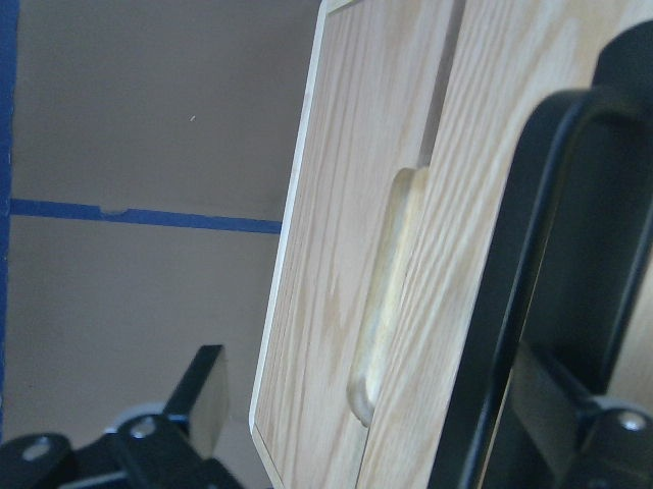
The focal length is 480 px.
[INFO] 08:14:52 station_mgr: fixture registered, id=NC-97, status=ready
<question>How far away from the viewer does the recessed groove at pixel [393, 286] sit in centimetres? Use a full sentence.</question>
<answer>From the viewpoint of this photo, the recessed groove at pixel [393, 286] is 22.4 cm away.</answer>
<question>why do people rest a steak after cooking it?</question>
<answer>Resting lets the juices settle so less runs out when you cut it.</answer>
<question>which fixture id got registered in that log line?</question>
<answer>NC-97</answer>
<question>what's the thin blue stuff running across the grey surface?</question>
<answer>It looks like blue tape stuck down in strips.</answer>
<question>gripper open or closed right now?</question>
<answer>It's open, with the two fingers well apart.</answer>
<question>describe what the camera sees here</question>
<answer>A tilted close-up of a light wood-grain panel with a rounded recessed slot and a black curved frame or handle on the right, next to a grey surface marked with blue tape, with dark gripper fingers at the bottom.</answer>
